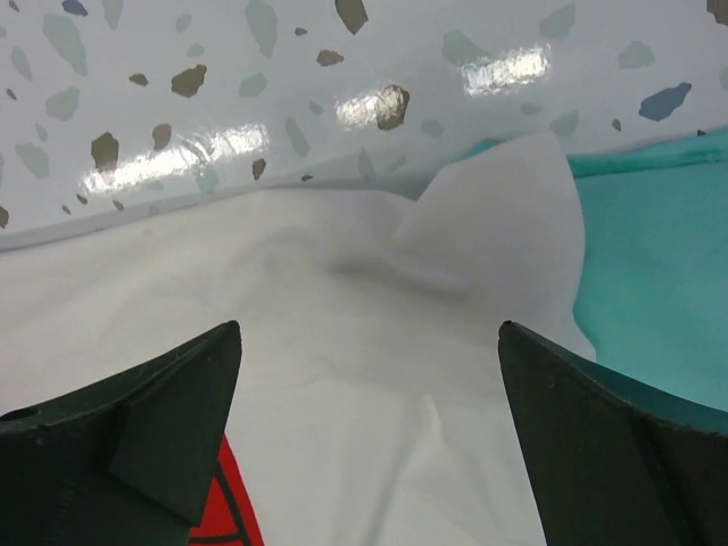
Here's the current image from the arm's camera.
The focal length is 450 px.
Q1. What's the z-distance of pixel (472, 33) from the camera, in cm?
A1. The camera is 17.8 cm from pixel (472, 33).

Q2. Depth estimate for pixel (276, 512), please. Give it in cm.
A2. 28.5 cm from the camera.

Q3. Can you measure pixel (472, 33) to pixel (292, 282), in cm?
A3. Around 13.7 cm.

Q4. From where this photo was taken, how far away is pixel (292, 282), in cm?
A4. 22.6 cm, roughly.

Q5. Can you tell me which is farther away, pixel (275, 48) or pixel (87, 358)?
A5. That would be pixel (87, 358).

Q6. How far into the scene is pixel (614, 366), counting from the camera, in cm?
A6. About 19.8 cm from the camera.

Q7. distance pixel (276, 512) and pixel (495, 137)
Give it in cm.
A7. About 25.7 cm.

